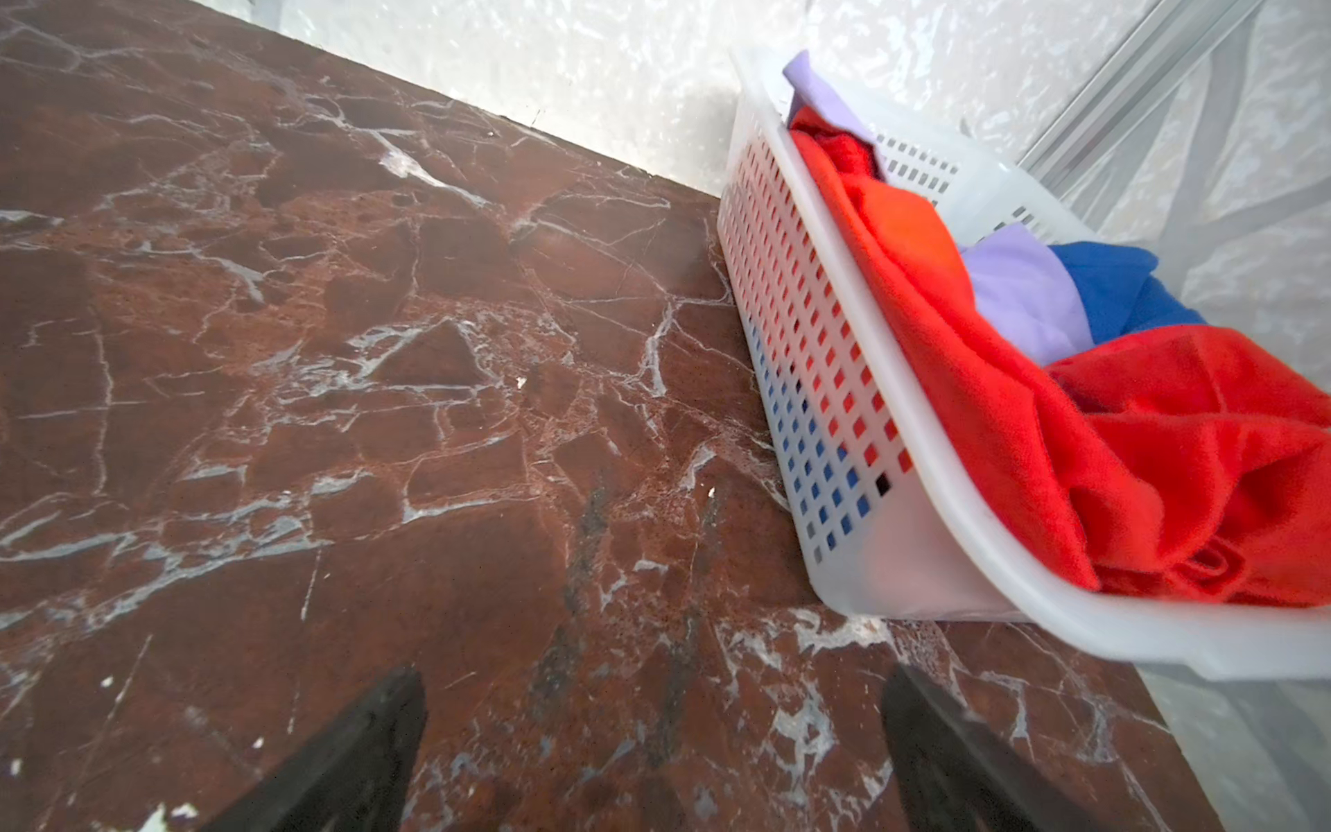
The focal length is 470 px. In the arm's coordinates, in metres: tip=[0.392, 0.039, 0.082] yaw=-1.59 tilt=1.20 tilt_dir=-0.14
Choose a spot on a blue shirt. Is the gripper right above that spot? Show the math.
Blue shirt: at (1110, 281)
Going straight down, the gripper lands at: (575, 747)
Offset right in the picture ~ 0.295 m
Offset up in the picture ~ 0.223 m
Picture right, in the arm's axes = (cos(yaw), sin(yaw)) = (cos(-1.59), sin(-1.59)) = (-0.019, -1.000)
Picture up, in the arm's axes = (-sin(yaw), cos(yaw)) = (1.000, -0.019)
Move = offset right * picture right + offset up * picture up = 0.295 * (-0.019, -1.000) + 0.223 * (1.000, -0.019) = (0.217, -0.299) m
Goal = tip + move = (0.392, 0.039) + (0.217, -0.299) = (0.609, -0.260) m
Length of the move = sqrt(0.217**2 + (-0.299)**2) = 0.369 m
Lined up (within 0.02 m)? 0.369 >= 0.02, so no
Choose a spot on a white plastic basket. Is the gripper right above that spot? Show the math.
White plastic basket: at (813, 345)
Going straight down, the gripper lands at: (575, 747)
Offset right in the picture ~ 0.075 m
Offset up in the picture ~ 0.124 m
Picture right, in the arm's axes = (cos(yaw), sin(yaw)) = (cos(-1.59), sin(-1.59)) = (-0.019, -1.000)
Picture up, in the arm's axes = (-sin(yaw), cos(yaw)) = (1.000, -0.019)
Move = offset right * picture right + offset up * picture up = 0.075 * (-0.019, -1.000) + 0.124 * (1.000, -0.019) = (0.123, -0.077) m
Goal = tip + move = (0.392, 0.039) + (0.123, -0.077) = (0.515, -0.038) m
Length of the move = sqrt(0.123**2 + (-0.077)**2) = 0.145 m
Lined up (within 0.02 m)? 0.145 >= 0.02, so no
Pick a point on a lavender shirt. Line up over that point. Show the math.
Lavender shirt: at (1023, 288)
Going straight down, the gripper lands at: (575, 747)
Offset right in the picture ~ 0.237 m
Offset up in the picture ~ 0.214 m
Picture right, in the arm's axes = (cos(yaw), sin(yaw)) = (cos(-1.59), sin(-1.59)) = (-0.019, -1.000)
Picture up, in the arm's axes = (-sin(yaw), cos(yaw)) = (1.000, -0.019)
Move = offset right * picture right + offset up * picture up = 0.237 * (-0.019, -1.000) + 0.214 * (1.000, -0.019) = (0.209, -0.241) m
Goal = tip + move = (0.392, 0.039) + (0.209, -0.241) = (0.601, -0.202) m
Length of the move = sqrt(0.209**2 + (-0.241)**2) = 0.319 m
Lined up already (within 0.02 m)? 0.319 >= 0.02, so no
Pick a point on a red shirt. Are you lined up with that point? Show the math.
Red shirt: at (1187, 446)
Going straight down, the gripper lands at: (575, 747)
Offset right in the picture ~ 0.125 m
Offset up in the picture ~ 0.045 m
Picture right, in the arm's axes = (cos(yaw), sin(yaw)) = (cos(-1.59), sin(-1.59)) = (-0.019, -1.000)
Picture up, in the arm's axes = (-sin(yaw), cos(yaw)) = (1.000, -0.019)
Move = offset right * picture right + offset up * picture up = 0.125 * (-0.019, -1.000) + 0.045 * (1.000, -0.019) = (0.043, -0.126) m
Goal = tip + move = (0.392, 0.039) + (0.043, -0.126) = (0.435, -0.087) m
Length of the move = sqrt(0.043**2 + (-0.126)**2) = 0.133 m
Lined up (within 0.02 m)? 0.133 >= 0.02, so no
